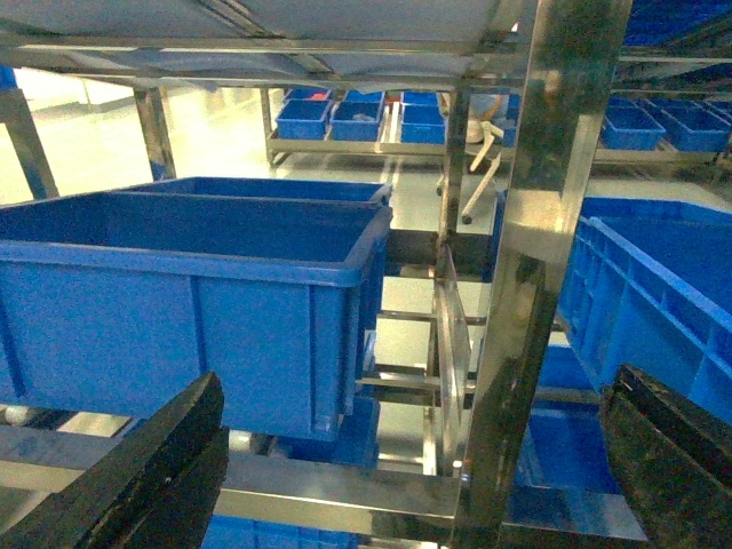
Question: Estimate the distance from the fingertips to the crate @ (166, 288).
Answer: 13.5 inches

